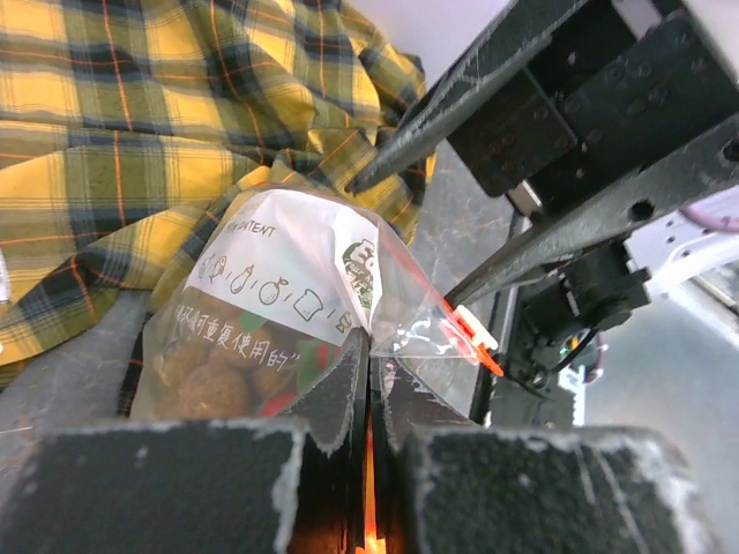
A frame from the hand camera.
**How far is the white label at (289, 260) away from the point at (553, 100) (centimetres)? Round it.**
Roughly 13 cm in a straight line.

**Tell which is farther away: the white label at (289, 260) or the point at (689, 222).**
That's the point at (689, 222).

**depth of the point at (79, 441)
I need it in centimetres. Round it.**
The camera is 3 cm from the point at (79, 441).

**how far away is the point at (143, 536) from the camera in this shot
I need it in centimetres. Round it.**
It's about 3 cm away.

